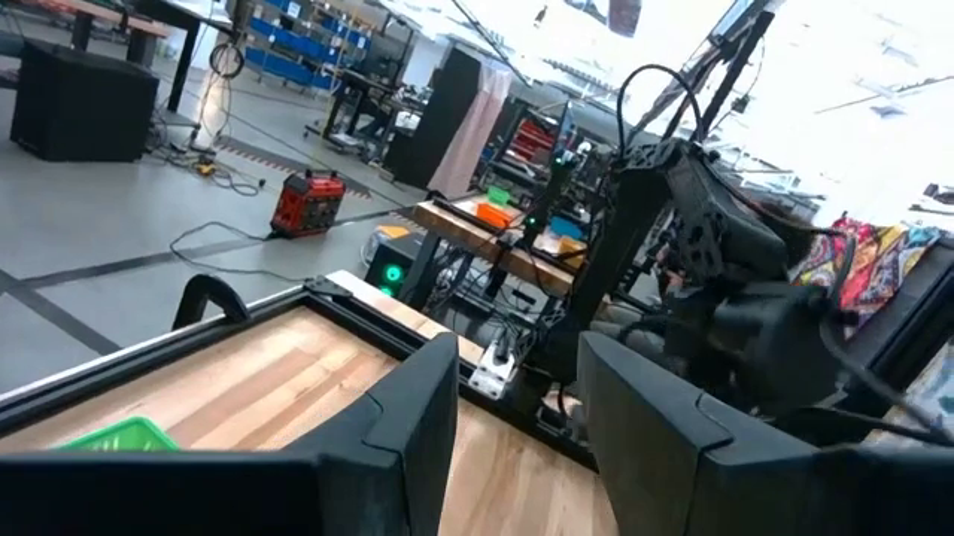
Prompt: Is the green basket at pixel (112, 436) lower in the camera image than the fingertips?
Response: Yes.

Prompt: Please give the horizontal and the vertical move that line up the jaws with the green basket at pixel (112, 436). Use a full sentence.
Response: Along its own axes, the gripper should go toward the green basket at pixel (112, 436) by 0.283 m to the left and 0.180 m down.

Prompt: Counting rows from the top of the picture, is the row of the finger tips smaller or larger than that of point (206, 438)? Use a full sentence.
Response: The row number is smaller for the finger tips.

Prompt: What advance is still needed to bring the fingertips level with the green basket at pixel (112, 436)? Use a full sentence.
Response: Looking down the gripper's axis, the fingertips are behind the green basket at pixel (112, 436) by 0.193 m.

